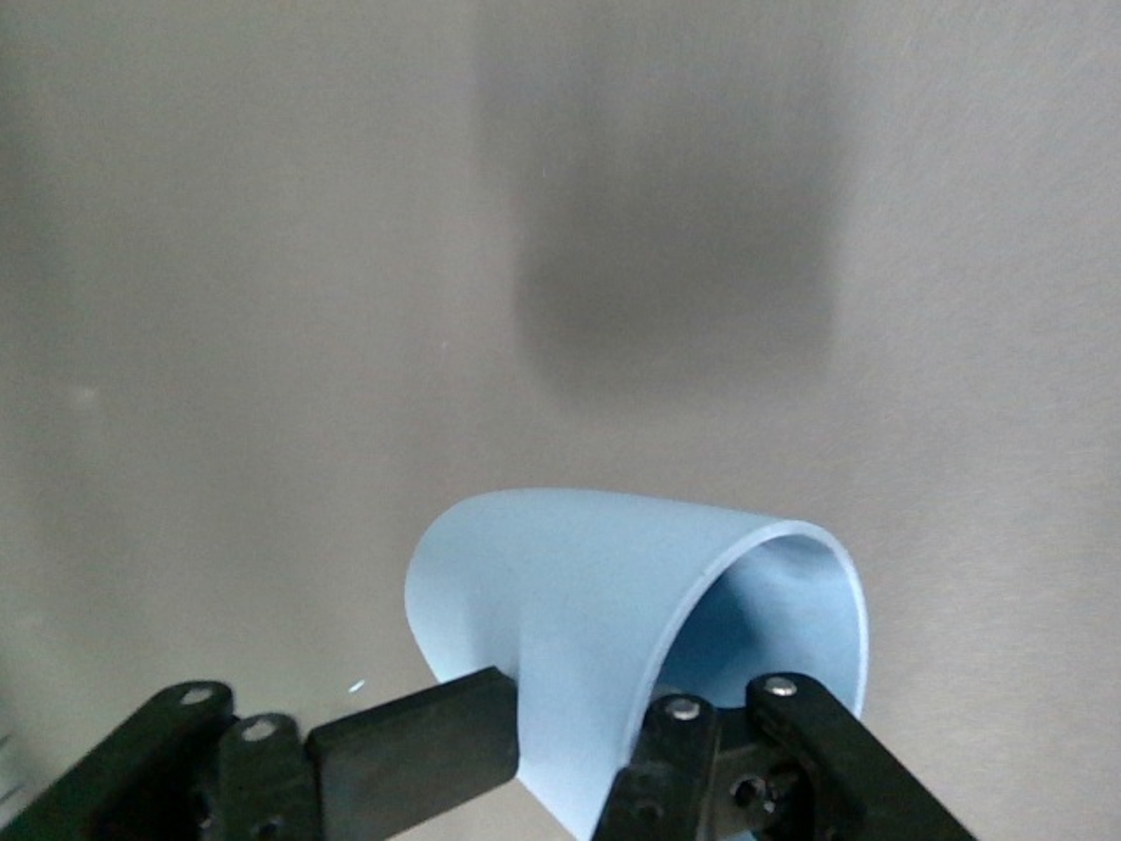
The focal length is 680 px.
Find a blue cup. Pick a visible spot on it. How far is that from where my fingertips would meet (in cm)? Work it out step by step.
Where the fingertips would meet: at (523, 684), depth: about 16.4 cm
Blue cup: at (608, 600), depth: about 12.2 cm
Ahead = object depth - fingertip depth = 12.2 - 16.4 = -4.2 cm
Right of the fingertips: about 1.8 cm
Down from the fingertips: about -3.1 cm
Straight-line distance = sqrt(ahead^2 + right^2 + down^2) = sqrt((-4.2)^2 + 1.8^2 + (-3.1)^2) = 5.5 cm
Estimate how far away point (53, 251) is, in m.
0.417
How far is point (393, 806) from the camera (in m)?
0.088
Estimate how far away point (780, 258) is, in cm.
24.1
